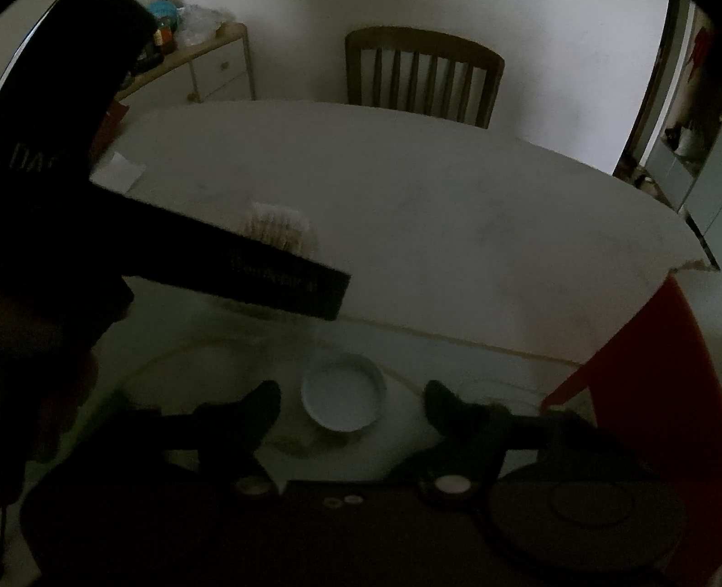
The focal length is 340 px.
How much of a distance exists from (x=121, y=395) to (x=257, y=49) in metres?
1.125

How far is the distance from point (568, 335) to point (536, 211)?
12.4 centimetres

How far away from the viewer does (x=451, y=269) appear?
0.215 metres

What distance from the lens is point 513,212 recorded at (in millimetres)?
256

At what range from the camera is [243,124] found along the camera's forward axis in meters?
0.345

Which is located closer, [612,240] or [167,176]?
[612,240]

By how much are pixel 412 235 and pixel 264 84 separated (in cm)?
105.8

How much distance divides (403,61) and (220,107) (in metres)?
0.704

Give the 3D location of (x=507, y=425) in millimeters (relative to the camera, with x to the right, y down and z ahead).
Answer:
(40, 35, 80)

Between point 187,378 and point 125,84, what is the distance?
73.7cm

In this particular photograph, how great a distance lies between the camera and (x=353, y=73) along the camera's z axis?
2.815 feet

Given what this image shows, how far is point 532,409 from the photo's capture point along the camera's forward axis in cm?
15.7

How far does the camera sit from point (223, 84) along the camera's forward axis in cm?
80.4

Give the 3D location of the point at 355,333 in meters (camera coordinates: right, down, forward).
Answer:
(-0.003, 0.022, 0.184)

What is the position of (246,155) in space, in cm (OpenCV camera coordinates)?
(-11.0, -13.6, 29.9)

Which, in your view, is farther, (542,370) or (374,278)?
(374,278)

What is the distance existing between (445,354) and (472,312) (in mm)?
35

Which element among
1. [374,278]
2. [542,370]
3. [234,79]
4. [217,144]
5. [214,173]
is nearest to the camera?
[542,370]

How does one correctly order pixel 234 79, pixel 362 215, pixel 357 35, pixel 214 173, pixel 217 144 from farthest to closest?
pixel 234 79, pixel 357 35, pixel 217 144, pixel 214 173, pixel 362 215

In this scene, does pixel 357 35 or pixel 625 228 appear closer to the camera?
pixel 625 228

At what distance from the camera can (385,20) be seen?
0.743 m

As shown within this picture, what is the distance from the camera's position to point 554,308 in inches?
7.82

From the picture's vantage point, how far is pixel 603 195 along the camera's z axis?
0.963ft
